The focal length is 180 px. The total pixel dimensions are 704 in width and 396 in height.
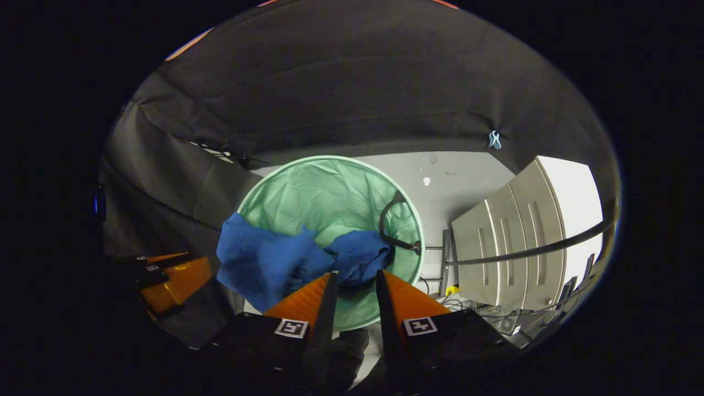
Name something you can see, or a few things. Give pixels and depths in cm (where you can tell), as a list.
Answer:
- pale grey floor (468, 182): 89.1 cm
- round green laundry hamper (307, 187): 48.8 cm
- white drawer cabinet (528, 230)

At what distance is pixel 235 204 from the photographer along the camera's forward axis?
0.937 m

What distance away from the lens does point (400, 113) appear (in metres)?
0.734

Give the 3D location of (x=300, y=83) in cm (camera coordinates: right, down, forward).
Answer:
(-20.6, -52.0, 51.5)

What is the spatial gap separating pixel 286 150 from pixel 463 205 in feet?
3.480

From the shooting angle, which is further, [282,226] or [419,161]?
[419,161]

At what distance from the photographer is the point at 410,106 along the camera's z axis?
689 mm

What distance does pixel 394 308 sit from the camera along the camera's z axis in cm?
8.7

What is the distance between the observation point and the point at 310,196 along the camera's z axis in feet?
1.735

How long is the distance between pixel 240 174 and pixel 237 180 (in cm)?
5.3

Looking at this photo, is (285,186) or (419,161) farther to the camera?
(419,161)

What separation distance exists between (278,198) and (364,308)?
372mm

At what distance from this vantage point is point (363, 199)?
0.510m

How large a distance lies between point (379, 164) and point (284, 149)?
1.844 feet

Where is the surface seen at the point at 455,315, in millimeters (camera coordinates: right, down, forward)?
(53, 67, 61)

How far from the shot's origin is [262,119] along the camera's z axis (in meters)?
0.667

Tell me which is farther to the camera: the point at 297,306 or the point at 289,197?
the point at 289,197

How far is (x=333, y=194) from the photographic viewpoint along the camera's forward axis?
54.8 cm
